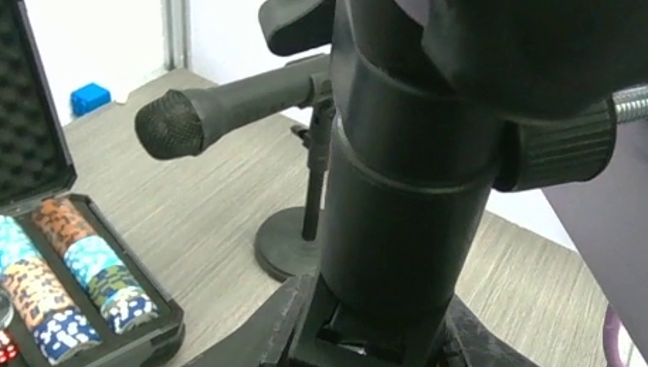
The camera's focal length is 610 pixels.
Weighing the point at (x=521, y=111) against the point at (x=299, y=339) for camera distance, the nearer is the point at (x=521, y=111).
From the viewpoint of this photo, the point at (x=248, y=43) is 35 inches away.
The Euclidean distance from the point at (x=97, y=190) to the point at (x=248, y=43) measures 12 inches.
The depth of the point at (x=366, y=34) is 3 inches.
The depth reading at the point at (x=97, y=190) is 28 inches.
